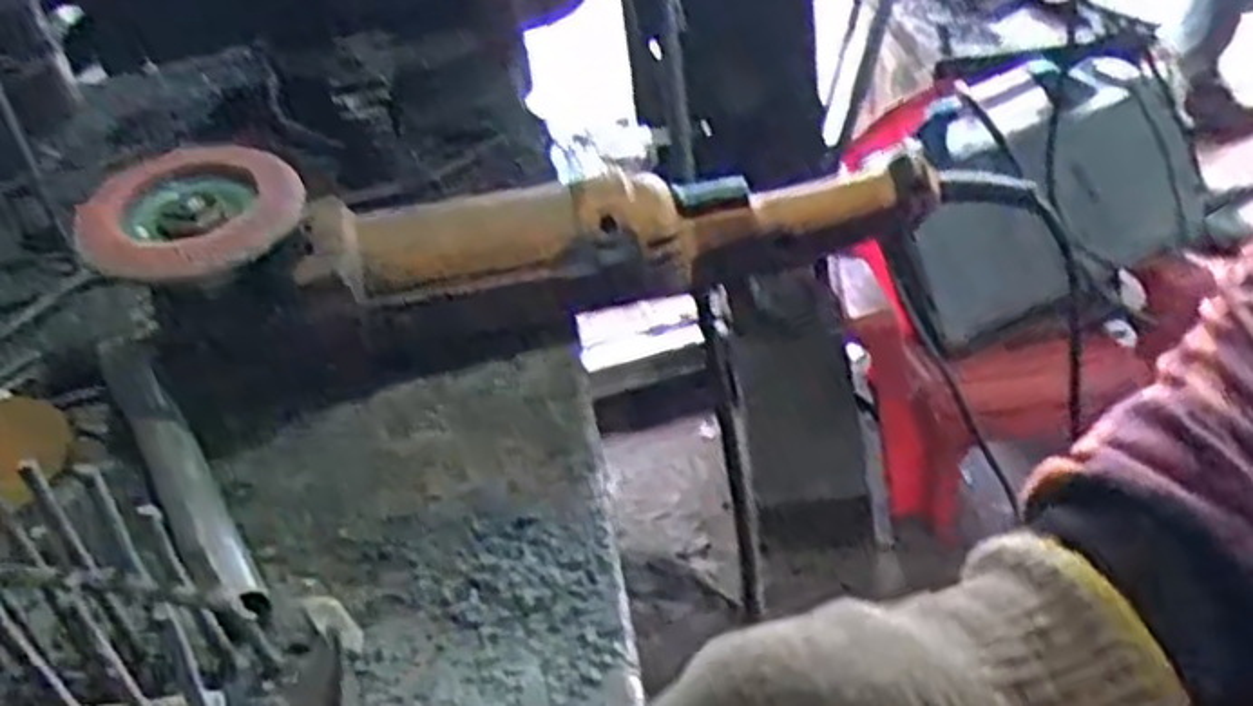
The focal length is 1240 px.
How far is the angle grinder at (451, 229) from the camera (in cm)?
58.0
